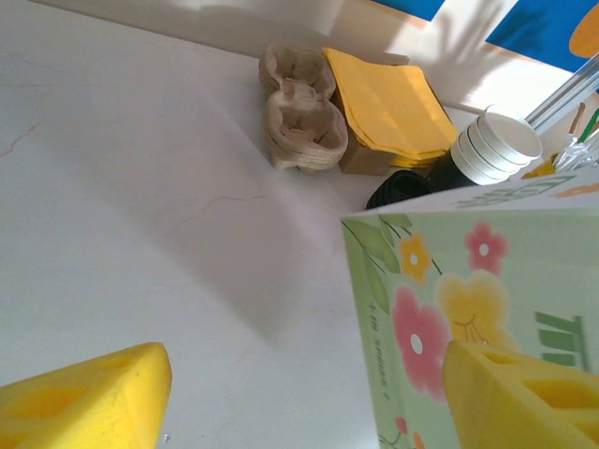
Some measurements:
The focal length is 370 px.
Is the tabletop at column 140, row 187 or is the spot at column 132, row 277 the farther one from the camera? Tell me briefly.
The tabletop at column 140, row 187 is the farther one.
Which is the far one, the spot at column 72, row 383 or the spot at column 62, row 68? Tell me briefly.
Looks like the spot at column 62, row 68.
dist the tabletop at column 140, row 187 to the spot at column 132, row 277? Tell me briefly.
Roughly 0.108m in a straight line.
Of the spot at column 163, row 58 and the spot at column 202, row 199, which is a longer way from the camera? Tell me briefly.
The farther one is the spot at column 163, row 58.
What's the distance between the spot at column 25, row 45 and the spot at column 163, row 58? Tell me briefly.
It's about 0.163m.
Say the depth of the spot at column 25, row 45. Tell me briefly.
I'd say 0.454m.
